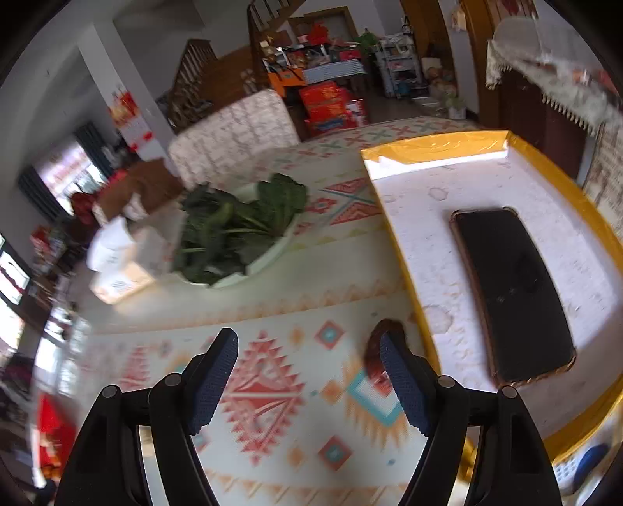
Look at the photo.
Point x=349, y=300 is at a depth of 0.19 meters.
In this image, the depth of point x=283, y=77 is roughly 1.73 meters.
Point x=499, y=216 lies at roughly 0.16 meters from the camera.
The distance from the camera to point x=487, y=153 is 0.23 meters.
